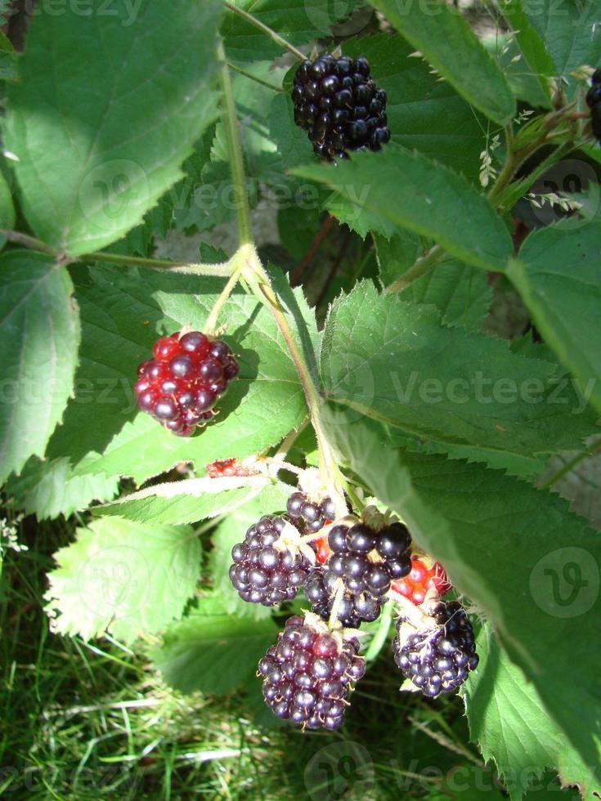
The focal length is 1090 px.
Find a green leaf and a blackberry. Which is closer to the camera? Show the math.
Green leaf: at (132, 342), depth ~ 23.2 cm
Blackberry: at (310, 673), depth ~ 20.8 cm
Compare the depths: 20.8 < 23.2
Closer to the camera: blackberry
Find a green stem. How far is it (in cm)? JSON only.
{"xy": [235, 154], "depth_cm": 23.1}
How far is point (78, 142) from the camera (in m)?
0.202
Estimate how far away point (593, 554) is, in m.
0.222
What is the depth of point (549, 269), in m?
0.204
